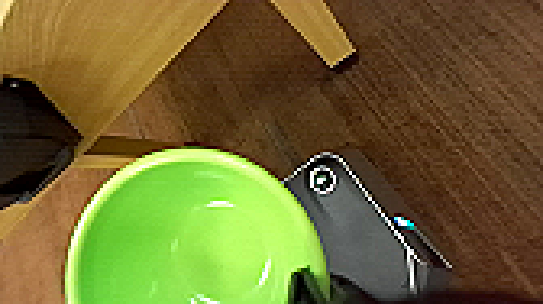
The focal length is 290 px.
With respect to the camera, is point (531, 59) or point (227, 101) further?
point (227, 101)

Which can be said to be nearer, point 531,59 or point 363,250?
point 363,250

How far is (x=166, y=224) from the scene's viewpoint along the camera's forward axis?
0.159m

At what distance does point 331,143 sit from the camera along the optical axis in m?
0.888

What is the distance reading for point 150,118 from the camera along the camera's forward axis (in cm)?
135.3

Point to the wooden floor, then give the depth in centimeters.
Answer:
[454, 105], 73.2 centimeters

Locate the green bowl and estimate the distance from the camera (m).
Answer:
(195, 234), 0.163 m

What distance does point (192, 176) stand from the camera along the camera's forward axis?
0.151m

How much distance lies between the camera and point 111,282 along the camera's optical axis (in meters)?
0.142

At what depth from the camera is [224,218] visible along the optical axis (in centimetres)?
16.2

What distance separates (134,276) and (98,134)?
29.7 cm

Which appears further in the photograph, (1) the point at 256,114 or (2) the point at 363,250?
(1) the point at 256,114

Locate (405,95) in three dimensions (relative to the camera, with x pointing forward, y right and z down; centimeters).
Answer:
(78.7, 36.3, -15.3)

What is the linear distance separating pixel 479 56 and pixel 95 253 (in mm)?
869

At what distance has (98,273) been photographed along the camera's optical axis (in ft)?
0.460

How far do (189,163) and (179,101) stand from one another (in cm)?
118.5

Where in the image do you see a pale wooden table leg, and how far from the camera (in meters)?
(311,27), 0.643 meters

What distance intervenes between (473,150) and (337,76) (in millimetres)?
407

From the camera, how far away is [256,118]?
1.031m

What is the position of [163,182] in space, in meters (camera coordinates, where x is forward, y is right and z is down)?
(0.149, -0.055, 0.016)
